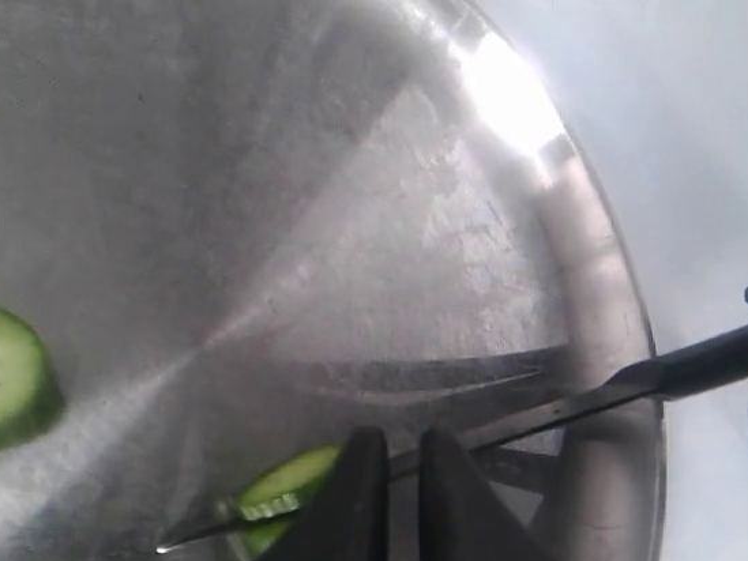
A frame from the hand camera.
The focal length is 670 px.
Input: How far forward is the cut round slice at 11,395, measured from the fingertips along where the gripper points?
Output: 1.1 centimetres.
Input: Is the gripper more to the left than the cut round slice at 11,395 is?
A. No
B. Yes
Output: A
